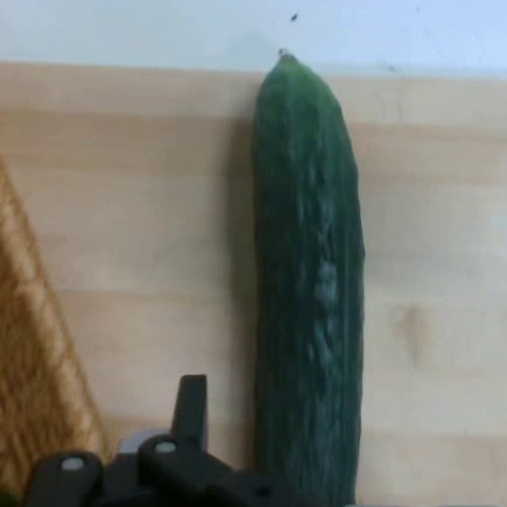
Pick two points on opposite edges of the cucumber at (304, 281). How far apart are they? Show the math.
Real size ≈ 4.0 cm
Endpoints: (257, 281), (362, 281)
Size in the image = 362 - 257 = 105 px
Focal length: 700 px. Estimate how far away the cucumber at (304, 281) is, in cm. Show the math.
Distance from the camera = focal length × real size / size in the image = 700 × 4.0 / 105 = 26.7 cm
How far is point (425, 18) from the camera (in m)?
0.309
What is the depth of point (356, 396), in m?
0.257
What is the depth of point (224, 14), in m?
0.309
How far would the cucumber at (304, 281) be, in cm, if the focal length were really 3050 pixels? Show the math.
Distance from the camera = focal length × real size / size in the image = 3050 × 4.0 / 105 = 116.2 cm
